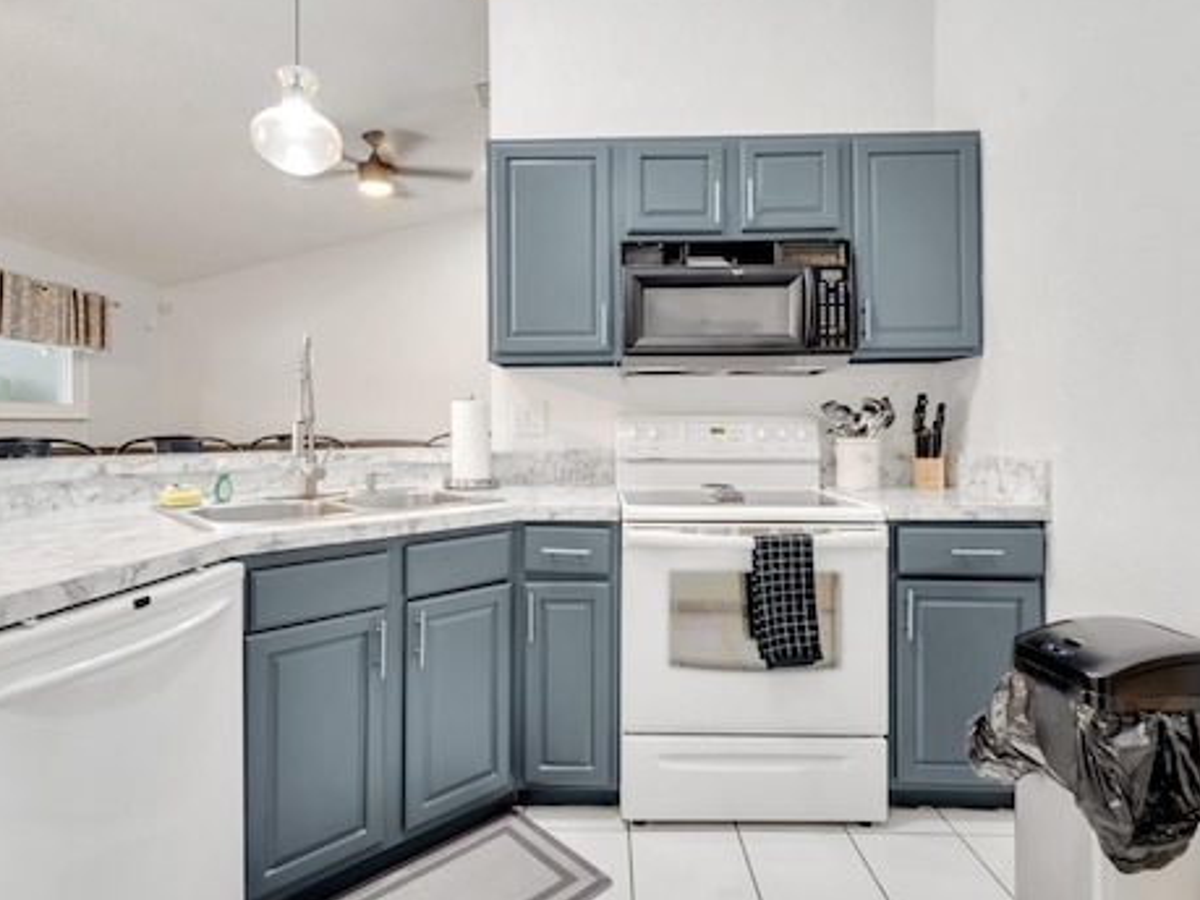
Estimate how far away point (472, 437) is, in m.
2.336
